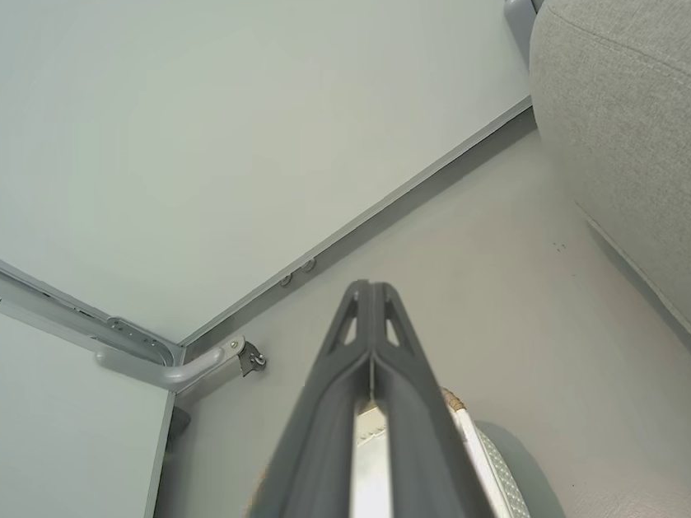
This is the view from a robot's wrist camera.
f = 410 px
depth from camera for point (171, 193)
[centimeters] 71.2
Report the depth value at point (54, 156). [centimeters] 64.3
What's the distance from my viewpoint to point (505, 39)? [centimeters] 60.5
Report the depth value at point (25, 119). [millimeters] 597
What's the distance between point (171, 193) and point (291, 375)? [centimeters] 39.8
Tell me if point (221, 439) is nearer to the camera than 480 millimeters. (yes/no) no
